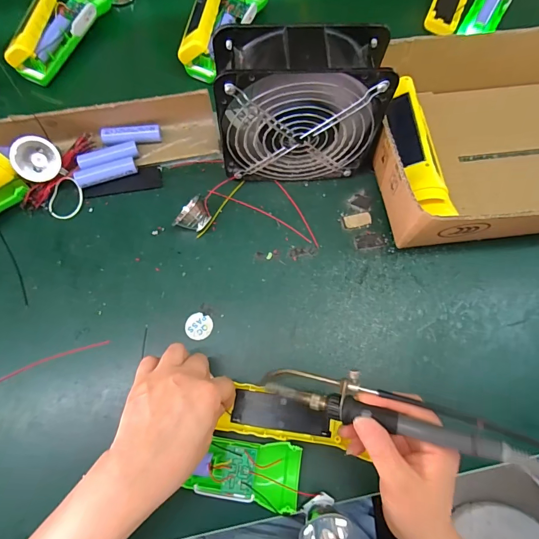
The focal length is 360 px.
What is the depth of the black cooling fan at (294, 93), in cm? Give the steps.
Edges: (213, 84), (397, 84)
Actual size ~ 18.0 cm
Size in pixels = 397 - 213 = 184 px
Depth = focal length * actual size / size in pixels = 360 * 18.0 / 184 = 35.2 cm
